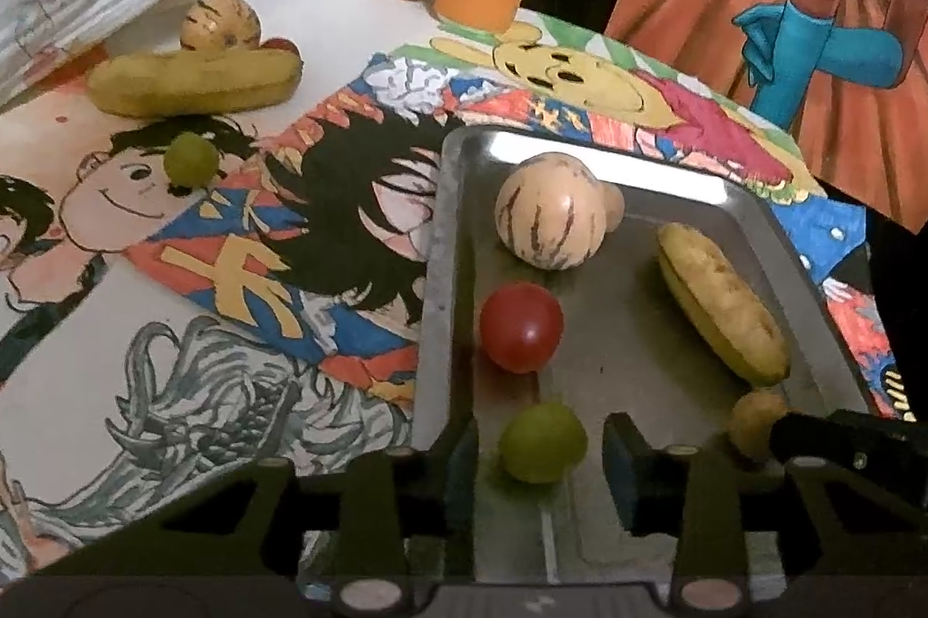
Question: After a left-right flip of the picture, where would the brown fruit at (757, 421) sit relative to the red tomato at (521, 327): right or left?
Answer: left

Question: Seen from the camera, does reaching the banana at (720, 301) from its left put the hand between the green grape at (542, 442) and the banana at (720, 301)?
Answer: yes

Question: Which way must the camera pan, right or left, for the metal tray at (614, 370) to arrive at the middle of the frame?
Answer: right

Question: For someone facing the lens head-on, which arm, left or right, could reach the banana at (720, 301) without crossing their body?
Answer: left

